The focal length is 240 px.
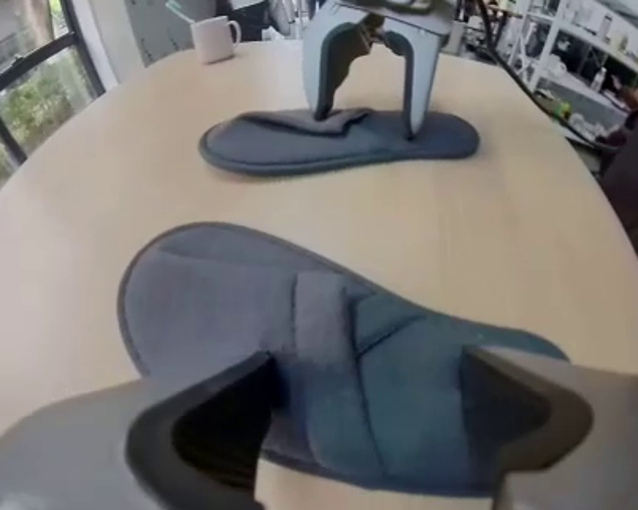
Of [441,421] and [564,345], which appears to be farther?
[564,345]

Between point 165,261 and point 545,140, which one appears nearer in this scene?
point 165,261

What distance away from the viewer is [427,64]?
14.3cm

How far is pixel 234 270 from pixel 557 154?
359 mm

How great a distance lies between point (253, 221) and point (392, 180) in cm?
10.9

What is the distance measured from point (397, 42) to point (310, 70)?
0.265 ft

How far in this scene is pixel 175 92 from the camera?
1.110 feet

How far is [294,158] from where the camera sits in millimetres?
185

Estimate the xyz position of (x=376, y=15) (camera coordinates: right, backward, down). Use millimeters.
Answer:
(40, -136, -196)

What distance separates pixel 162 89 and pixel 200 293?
0.48 m

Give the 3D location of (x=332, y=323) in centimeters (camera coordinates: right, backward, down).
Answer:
(0.5, -9.6, 2.8)

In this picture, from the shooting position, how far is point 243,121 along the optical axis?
0.21 m

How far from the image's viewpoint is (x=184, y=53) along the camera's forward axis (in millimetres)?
558

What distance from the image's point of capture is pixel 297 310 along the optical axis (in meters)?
0.10

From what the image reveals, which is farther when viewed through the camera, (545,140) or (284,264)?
(545,140)

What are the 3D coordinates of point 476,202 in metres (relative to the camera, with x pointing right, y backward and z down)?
(0.121, -0.156, -0.039)

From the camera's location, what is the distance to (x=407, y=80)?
0.16 meters

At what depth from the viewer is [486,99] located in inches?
10.32

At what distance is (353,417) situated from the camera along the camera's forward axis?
0.07 metres

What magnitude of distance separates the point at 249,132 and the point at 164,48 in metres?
2.18

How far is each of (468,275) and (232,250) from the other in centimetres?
13.4

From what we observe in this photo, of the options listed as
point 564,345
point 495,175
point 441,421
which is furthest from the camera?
point 495,175

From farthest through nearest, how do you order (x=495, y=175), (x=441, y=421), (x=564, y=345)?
(x=495, y=175)
(x=564, y=345)
(x=441, y=421)
